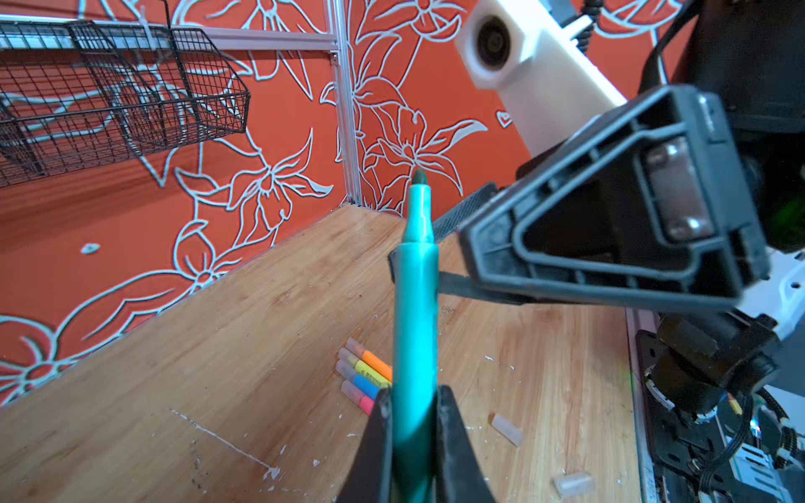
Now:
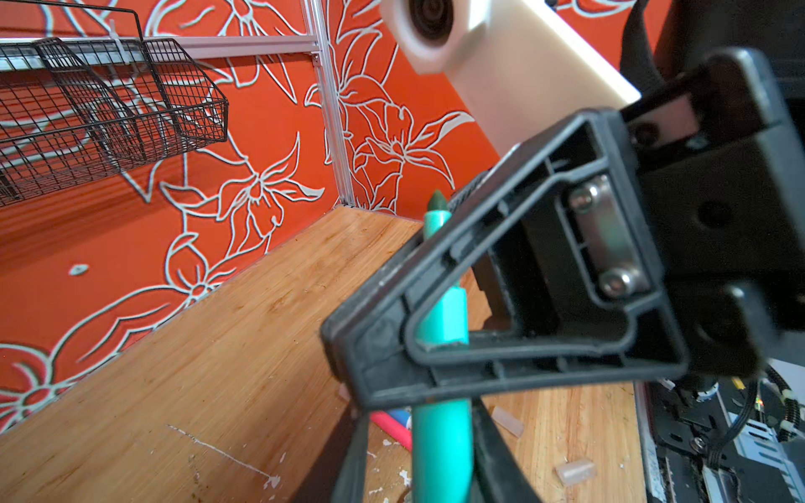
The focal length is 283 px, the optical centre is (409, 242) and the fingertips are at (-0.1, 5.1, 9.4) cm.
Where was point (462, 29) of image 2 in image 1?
[515, 60]
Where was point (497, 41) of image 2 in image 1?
[538, 70]
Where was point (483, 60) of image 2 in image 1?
[527, 83]
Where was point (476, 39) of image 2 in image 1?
[523, 68]
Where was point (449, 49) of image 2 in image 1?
[503, 73]
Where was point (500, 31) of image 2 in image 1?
[542, 63]
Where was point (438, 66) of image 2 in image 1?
[493, 85]
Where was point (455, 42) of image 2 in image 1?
[509, 69]
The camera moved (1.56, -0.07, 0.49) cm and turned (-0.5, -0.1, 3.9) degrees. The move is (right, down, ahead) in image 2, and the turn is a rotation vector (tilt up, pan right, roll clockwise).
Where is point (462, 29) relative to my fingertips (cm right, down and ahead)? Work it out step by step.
Same point in image 1: (515, 60)
Lens distortion: small
Corrected for the turn = (515, 60) rotated by (0.5, 0.1, -3.9) degrees = (503, 50)
Disparity in x = 503 - 462 = 41 px
Pixels from centre = 503 - 409 = 94 px
Depth = (focal length × move right - pixels from centre × move ahead) / disparity = (283 × 1.56 - 94 × 0.49) / 41 = (441.48 - 46.06) / 41 = 395.42 / 41 = 9.6 cm
Right of the camera ≈ 1.8 cm
Down from the camera ≈ -6.8 cm
Offset = (right, down, depth) - fingertips = (1.8, -6.8, 9.6) - (-0.1, 5.1, 9.4) = (1.9, -11.9, 0.2) cm
Between the fingers? no
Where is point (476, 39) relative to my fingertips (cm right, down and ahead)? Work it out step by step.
Same point in image 1: (523, 68)
Lens distortion: small
Corrected for the turn = (523, 68) rotated by (0.5, 0.1, -3.9) degrees = (512, 57)
Disparity in x = 512 - 476 = 36 px
Pixels from centre = 512 - 409 = 103 px
Depth = (focal length × move right - pixels from centre × move ahead) / disparity = (283 × 1.56 - 103 × 0.49) / 36 = (441.48 - 50.47) / 36 = 391.01 / 36 = 10.9 cm
Right of the camera ≈ 2.5 cm
Down from the camera ≈ -7.3 cm
Offset = (right, down, depth) - fingertips = (2.5, -7.3, 10.9) - (-0.1, 5.1, 9.4) = (2.6, -12.4, 1.5) cm
Between the fingers? no
